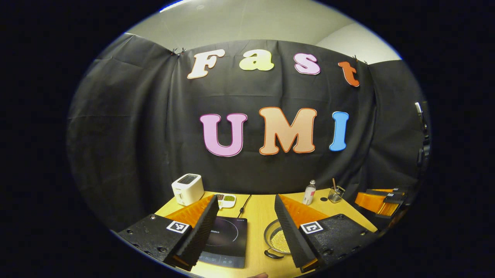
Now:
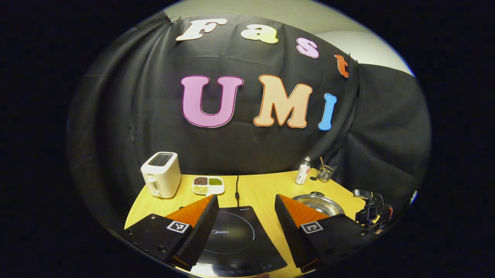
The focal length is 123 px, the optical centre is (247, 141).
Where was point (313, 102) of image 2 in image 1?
[320, 124]
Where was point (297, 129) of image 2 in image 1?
[305, 154]
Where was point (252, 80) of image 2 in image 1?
[255, 114]
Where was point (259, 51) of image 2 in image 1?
[258, 81]
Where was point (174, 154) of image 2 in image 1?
[199, 176]
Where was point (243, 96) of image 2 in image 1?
[249, 129]
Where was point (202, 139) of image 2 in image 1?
[221, 165]
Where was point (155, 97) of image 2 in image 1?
[182, 131]
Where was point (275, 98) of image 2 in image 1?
[277, 128]
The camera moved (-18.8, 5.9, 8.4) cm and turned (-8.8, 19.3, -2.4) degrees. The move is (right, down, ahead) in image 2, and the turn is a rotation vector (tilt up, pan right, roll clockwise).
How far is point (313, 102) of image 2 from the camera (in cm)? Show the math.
Match in image 1: (320, 124)
Lens distortion: too large to triangulate
Depth by eye ≈ 62.8 cm
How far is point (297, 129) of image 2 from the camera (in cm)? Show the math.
Match in image 1: (305, 154)
Lens distortion: too large to triangulate
Depth by eye ≈ 67.1 cm
